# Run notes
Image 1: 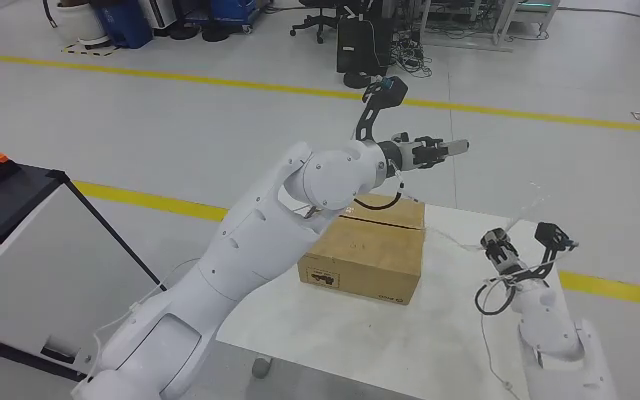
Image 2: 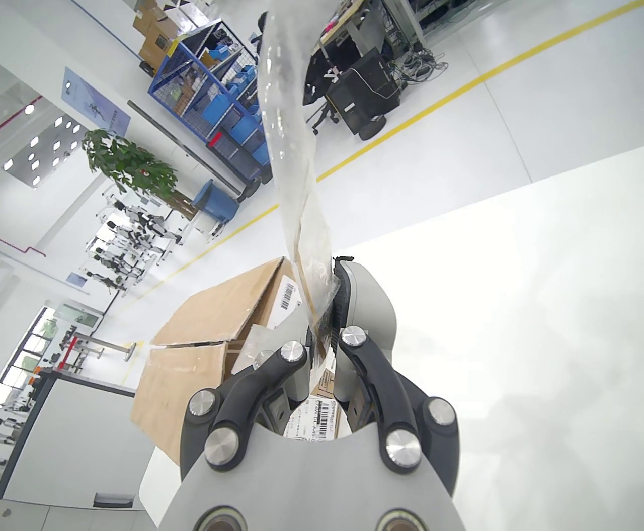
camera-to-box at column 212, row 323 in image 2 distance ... 32.8 cm
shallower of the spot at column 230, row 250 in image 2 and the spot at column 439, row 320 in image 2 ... the spot at column 439, row 320 in image 2
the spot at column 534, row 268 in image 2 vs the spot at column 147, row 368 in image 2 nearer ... the spot at column 534, row 268 in image 2
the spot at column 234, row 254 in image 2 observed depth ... 282.3 cm
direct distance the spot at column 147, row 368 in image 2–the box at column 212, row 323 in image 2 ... 20.7 cm
